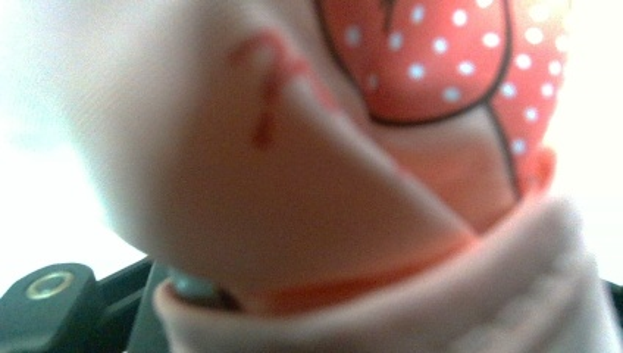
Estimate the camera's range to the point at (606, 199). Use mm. 187 mm or so.
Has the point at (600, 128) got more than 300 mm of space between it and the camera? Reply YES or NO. NO.
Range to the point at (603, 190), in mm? Roughly 188 mm.
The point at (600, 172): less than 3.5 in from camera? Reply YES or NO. NO.
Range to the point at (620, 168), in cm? The camera is 19.0 cm from the point at (620, 168).
